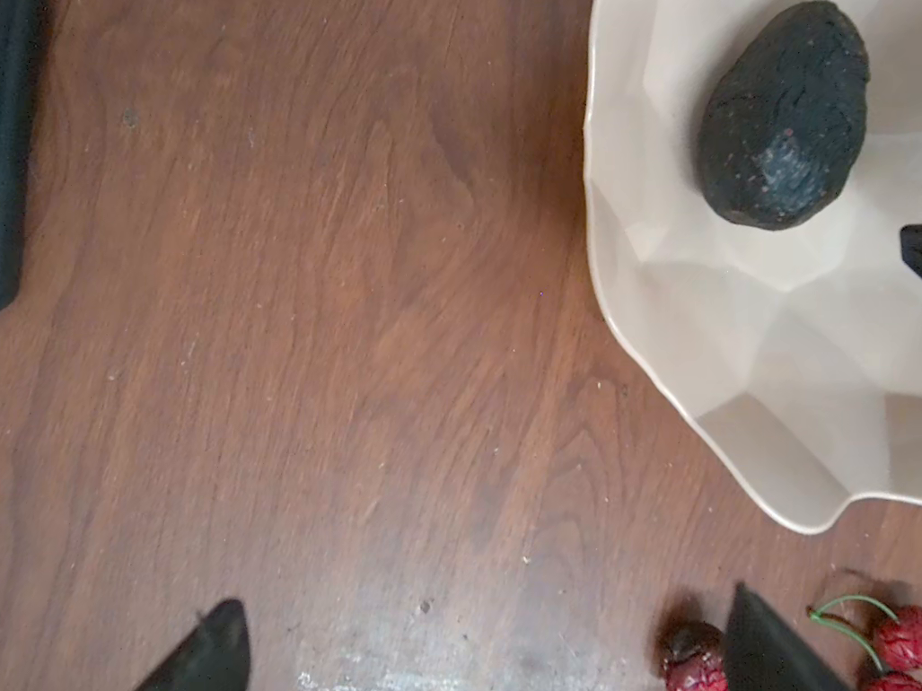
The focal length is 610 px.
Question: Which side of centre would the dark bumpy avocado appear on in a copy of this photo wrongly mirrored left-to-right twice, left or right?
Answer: right

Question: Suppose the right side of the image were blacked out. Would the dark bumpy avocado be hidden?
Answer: yes

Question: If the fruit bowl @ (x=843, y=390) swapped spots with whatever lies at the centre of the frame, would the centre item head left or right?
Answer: right

